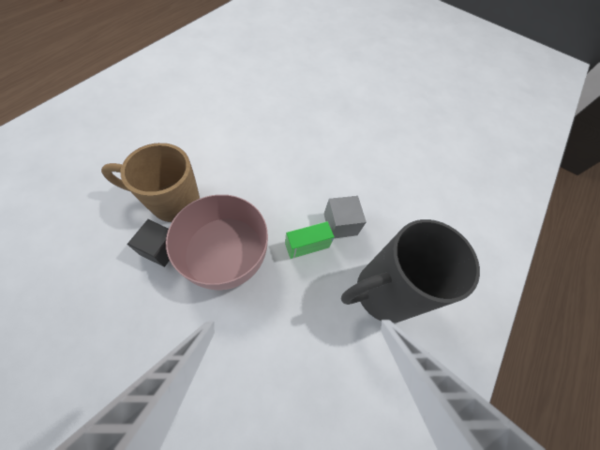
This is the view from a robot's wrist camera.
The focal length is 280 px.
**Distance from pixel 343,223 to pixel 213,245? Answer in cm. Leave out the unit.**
16.1

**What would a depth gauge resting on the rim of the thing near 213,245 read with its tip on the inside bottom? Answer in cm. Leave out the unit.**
4.6

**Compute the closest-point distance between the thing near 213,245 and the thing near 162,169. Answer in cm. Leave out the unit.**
1.3

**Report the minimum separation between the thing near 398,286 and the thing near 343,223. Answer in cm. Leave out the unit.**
4.1

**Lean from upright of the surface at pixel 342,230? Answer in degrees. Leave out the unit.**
0

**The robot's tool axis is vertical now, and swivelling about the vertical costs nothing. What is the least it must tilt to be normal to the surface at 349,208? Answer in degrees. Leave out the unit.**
0

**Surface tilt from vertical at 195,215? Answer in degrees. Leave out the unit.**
7

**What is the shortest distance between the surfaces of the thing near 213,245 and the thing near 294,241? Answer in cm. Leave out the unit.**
2.2

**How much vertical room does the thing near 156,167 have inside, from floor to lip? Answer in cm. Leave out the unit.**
6.6

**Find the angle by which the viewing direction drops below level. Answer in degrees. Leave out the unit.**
63

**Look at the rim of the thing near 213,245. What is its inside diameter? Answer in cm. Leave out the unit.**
10.3

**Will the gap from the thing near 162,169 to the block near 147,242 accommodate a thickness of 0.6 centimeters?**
Yes

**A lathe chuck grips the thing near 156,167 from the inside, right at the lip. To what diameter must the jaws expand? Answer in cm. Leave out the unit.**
6.4

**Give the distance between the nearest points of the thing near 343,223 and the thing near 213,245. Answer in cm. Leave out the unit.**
8.1

